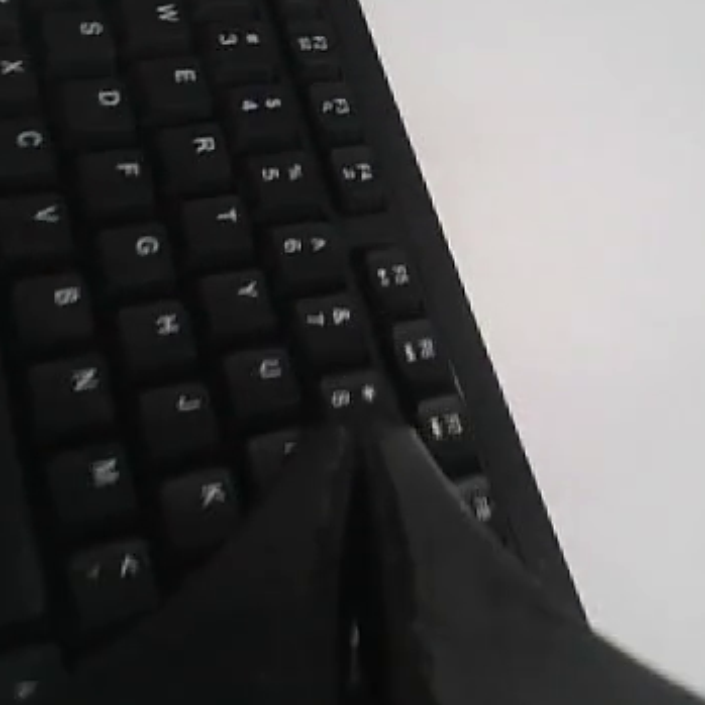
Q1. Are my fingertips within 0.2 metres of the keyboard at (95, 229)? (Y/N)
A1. Y

